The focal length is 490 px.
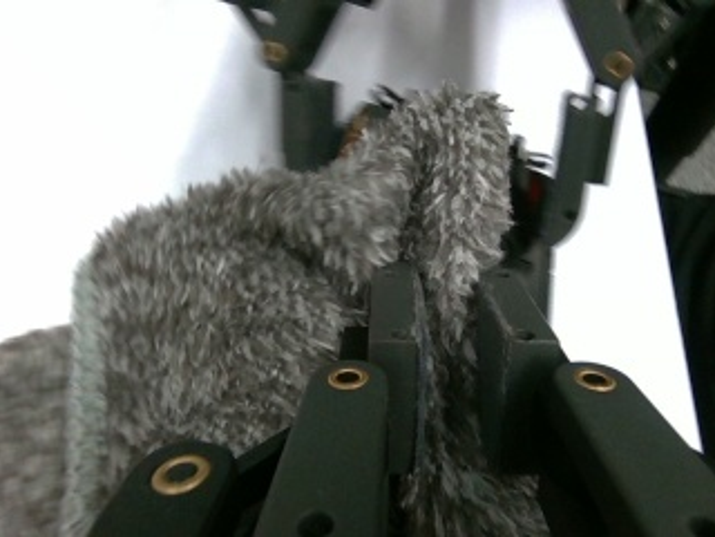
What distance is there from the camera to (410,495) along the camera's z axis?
79 mm

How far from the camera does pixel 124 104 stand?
0.179m

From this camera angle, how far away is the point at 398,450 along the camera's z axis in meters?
0.074

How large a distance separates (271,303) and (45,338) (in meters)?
0.062

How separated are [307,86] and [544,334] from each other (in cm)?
10.2

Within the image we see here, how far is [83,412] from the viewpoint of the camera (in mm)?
104

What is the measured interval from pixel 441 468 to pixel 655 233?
0.153 meters

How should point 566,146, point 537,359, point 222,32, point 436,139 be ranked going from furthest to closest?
point 222,32 → point 566,146 → point 436,139 → point 537,359

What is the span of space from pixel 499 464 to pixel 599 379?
0.021 metres

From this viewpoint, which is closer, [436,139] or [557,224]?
[436,139]

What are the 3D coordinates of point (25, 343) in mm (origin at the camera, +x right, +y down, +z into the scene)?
(-86, 19, 132)

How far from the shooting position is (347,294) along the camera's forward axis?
0.097 m

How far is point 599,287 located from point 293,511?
0.509 ft

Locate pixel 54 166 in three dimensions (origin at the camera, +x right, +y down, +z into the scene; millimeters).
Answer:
(-99, -34, 167)

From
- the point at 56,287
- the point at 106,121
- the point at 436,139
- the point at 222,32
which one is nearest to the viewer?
the point at 436,139

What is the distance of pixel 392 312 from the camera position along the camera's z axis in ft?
0.261

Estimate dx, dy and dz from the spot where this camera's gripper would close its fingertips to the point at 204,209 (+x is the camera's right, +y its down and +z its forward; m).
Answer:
(-0.054, -0.020, 0.001)

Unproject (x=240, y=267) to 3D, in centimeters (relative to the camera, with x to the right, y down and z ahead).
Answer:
(-2.4, 0.0, 10.3)

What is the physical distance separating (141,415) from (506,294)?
7.5 cm

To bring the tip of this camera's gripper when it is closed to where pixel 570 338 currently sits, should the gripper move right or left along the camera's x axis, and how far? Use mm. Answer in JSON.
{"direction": "right", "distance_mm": 54}

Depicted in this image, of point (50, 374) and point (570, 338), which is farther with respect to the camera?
point (570, 338)

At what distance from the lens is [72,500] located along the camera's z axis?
104 mm

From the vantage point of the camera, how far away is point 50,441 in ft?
0.355

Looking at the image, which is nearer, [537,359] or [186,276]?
[537,359]

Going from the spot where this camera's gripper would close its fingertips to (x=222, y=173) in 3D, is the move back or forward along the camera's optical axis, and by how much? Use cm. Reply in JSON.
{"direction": "forward", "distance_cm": 6.1}

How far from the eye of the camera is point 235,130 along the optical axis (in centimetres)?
17.9

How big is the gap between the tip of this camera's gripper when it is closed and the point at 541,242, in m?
0.036
